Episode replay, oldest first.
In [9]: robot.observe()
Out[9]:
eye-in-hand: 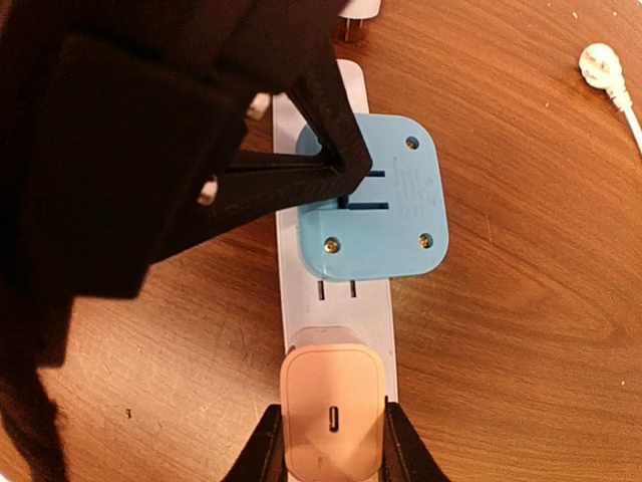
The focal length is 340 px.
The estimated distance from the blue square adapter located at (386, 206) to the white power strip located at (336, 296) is 3.9 centimetres.
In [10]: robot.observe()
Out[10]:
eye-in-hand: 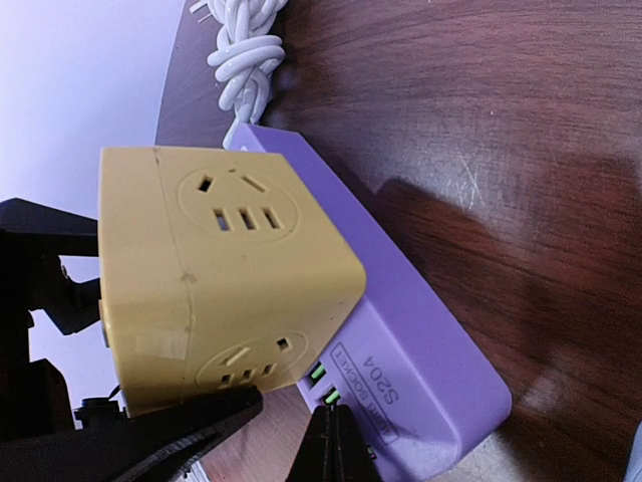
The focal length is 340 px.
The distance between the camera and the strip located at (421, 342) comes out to 8.3 centimetres.
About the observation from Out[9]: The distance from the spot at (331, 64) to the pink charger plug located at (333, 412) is 8.6 centimetres.
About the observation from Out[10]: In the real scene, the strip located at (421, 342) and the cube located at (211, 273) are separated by 5.5 centimetres, point to point.
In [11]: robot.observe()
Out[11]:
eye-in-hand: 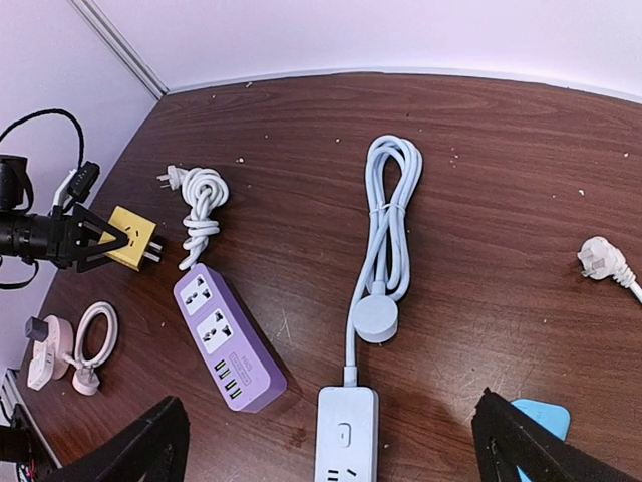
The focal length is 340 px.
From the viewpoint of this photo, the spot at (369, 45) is 42.5 centimetres away.
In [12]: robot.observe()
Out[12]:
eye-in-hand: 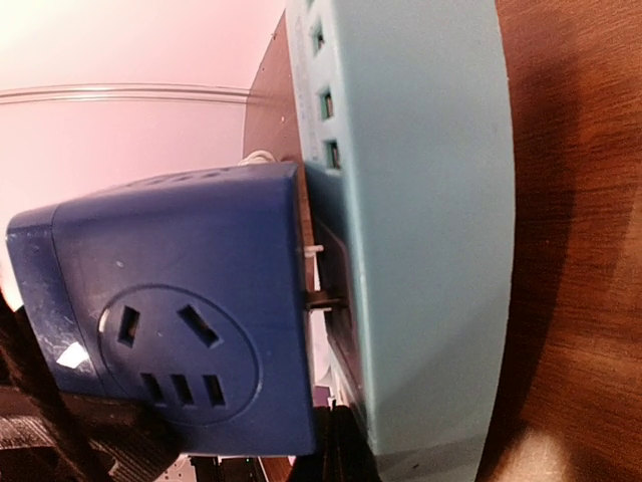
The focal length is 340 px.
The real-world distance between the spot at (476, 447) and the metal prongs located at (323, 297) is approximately 5.5 centimetres.
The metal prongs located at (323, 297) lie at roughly 7.2 centimetres from the camera.
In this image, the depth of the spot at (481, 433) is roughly 6.7 centimetres.
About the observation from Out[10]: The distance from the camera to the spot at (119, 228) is 6.1 centimetres.
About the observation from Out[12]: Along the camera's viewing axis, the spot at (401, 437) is 6.2 centimetres out.
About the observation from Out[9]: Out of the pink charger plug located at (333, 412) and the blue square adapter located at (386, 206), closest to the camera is the pink charger plug.
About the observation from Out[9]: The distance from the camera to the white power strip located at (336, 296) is 13.0 centimetres.
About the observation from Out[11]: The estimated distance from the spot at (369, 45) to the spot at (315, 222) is 27.3 centimetres.
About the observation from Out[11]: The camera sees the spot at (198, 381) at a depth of 31.6 centimetres.
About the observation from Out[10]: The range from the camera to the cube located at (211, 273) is 6.3 centimetres.
